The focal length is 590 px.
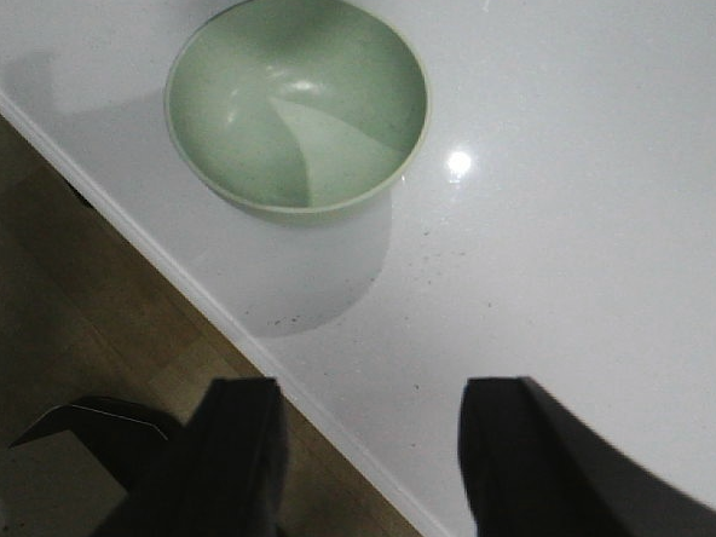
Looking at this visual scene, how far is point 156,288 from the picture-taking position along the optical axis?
3.596 feet

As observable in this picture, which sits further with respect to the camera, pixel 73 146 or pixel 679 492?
pixel 73 146

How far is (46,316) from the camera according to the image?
1069 millimetres

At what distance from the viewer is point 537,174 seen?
36.3cm

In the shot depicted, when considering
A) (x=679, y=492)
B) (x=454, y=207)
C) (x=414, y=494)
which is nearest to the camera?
(x=679, y=492)

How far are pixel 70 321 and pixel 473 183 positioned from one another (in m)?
0.928

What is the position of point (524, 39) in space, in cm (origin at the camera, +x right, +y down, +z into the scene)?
(11.2, -15.4, 40.1)

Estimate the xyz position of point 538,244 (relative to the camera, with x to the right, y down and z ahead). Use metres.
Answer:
(0.105, -0.014, 0.346)

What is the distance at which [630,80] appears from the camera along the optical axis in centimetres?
39.3

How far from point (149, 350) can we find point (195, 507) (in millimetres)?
1043

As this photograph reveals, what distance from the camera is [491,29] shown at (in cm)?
40.3

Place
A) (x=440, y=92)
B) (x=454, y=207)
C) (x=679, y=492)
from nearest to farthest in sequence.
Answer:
(x=679, y=492)
(x=454, y=207)
(x=440, y=92)

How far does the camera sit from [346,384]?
31.2 centimetres

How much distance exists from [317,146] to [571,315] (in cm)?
17.2

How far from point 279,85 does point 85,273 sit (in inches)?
34.95

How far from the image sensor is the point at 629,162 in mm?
370

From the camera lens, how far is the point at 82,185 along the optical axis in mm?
348

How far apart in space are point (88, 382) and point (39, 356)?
0.335ft

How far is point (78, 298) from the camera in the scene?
1084 mm

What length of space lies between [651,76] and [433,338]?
23.5cm

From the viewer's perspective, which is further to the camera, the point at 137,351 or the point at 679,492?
the point at 137,351

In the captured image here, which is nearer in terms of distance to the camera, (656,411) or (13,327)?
(656,411)

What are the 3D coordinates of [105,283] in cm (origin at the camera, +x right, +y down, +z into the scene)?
(-46.1, 2.8, 109.6)
